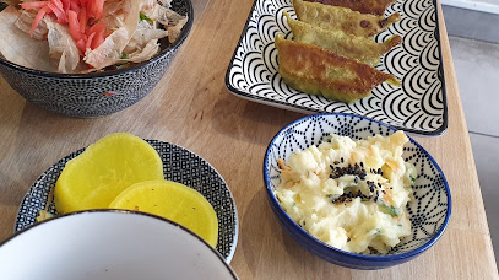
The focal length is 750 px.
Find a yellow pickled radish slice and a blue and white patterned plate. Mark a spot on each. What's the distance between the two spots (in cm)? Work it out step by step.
Yellow pickled radish slice: pixel (106, 172), depth ~ 38.8 cm
Blue and white patterned plate: pixel (400, 60), depth ~ 56.1 cm
Gap in the image plane ~ 20.1 cm
Depth gap = 56.1 - 38.8 = 17.3 cm
Total distance = sqrt(gap in the image plane**2 + depth gap**2) = sqrt(20.1**2 + 17.3**2) = 26.5 cm
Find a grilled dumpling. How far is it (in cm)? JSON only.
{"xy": [326, 71], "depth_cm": 50.6}
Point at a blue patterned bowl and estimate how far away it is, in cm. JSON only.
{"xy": [82, 84], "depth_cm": 40.7}
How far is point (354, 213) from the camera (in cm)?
38.8
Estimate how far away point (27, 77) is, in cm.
40.4
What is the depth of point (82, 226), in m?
0.280
